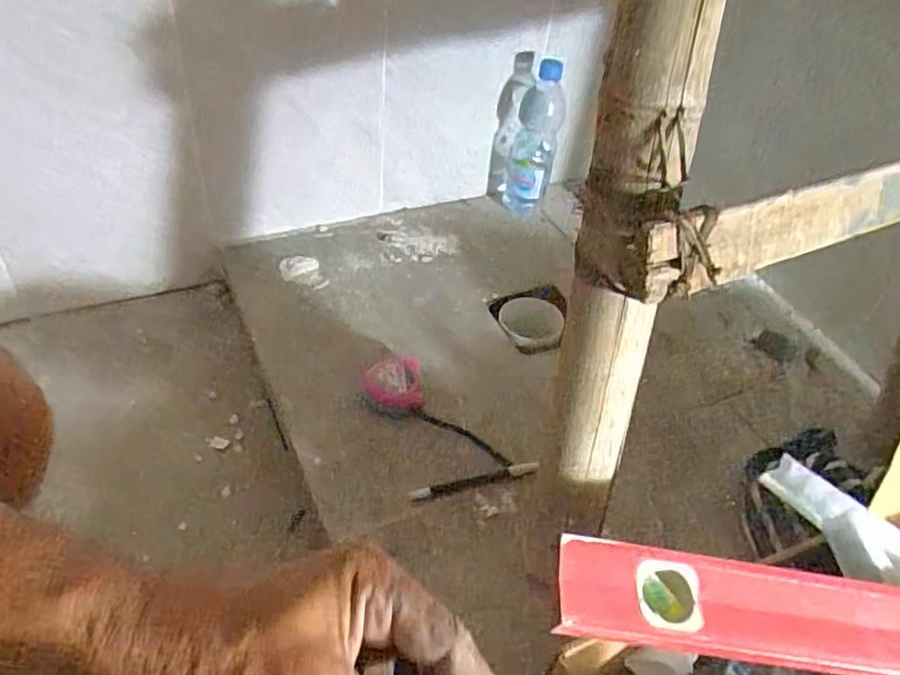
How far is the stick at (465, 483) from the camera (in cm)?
69.0
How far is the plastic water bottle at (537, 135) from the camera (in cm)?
102.6
